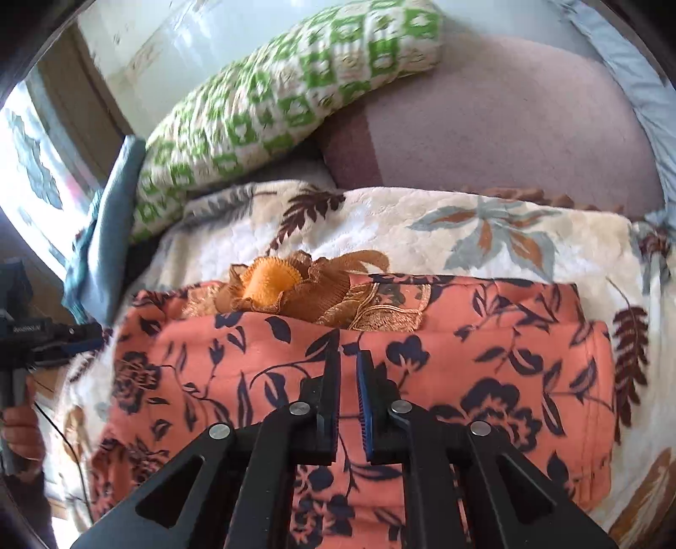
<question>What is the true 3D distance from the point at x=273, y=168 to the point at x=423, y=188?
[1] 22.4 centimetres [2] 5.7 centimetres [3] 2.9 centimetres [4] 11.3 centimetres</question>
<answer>1</answer>
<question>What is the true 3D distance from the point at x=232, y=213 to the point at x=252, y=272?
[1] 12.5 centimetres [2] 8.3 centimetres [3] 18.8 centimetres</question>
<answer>3</answer>
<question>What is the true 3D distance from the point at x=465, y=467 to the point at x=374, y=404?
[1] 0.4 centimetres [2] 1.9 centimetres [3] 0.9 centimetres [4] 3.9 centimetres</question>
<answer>4</answer>
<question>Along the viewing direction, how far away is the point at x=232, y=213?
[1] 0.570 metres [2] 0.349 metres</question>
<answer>2</answer>
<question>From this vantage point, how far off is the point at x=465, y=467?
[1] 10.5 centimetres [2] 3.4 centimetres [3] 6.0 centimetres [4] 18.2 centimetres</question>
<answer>3</answer>
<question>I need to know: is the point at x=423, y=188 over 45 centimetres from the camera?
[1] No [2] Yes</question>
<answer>1</answer>
